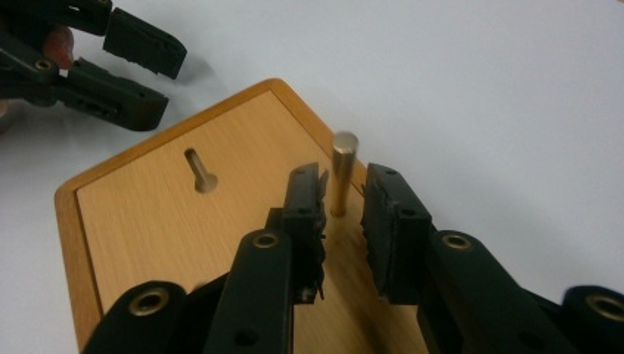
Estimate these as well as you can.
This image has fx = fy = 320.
the short brass-coloured peg at <345, 157> depth ... 9 cm
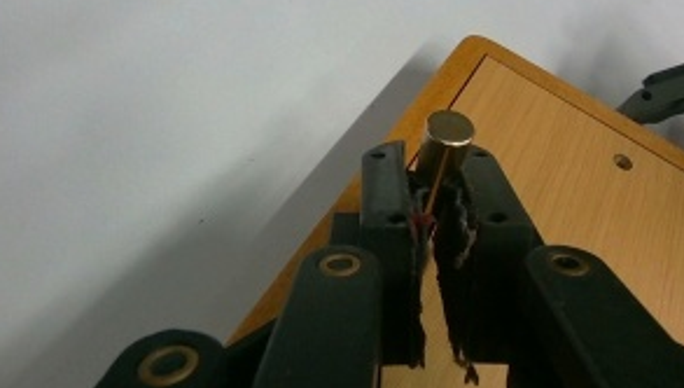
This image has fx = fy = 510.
pixel <68, 71> depth ... 11 cm
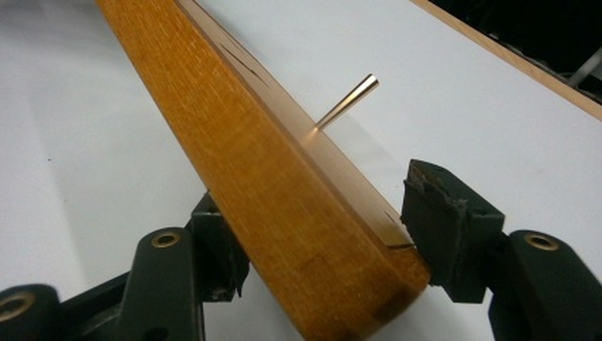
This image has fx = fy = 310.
the block at <247, 142> depth ... 7 cm
